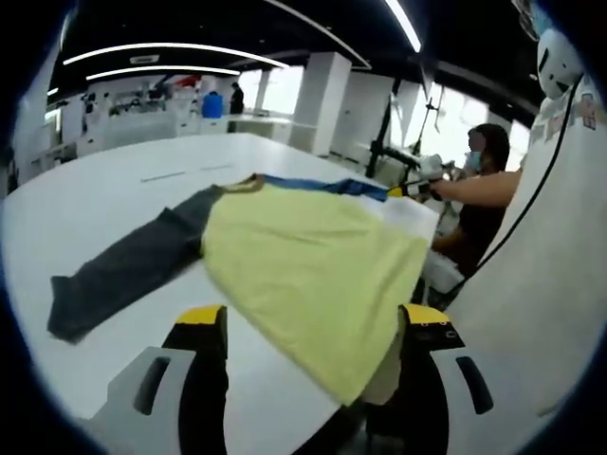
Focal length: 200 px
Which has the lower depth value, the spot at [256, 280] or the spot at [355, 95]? spot at [256, 280]
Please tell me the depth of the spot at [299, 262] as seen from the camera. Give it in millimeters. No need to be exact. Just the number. 272
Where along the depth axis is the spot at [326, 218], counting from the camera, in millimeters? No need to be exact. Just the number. 388
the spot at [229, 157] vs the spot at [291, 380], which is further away spot at [229, 157]
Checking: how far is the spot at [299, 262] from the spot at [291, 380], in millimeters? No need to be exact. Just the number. 159
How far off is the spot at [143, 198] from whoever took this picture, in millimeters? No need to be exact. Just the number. 310
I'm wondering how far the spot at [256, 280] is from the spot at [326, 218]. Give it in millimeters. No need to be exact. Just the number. 203
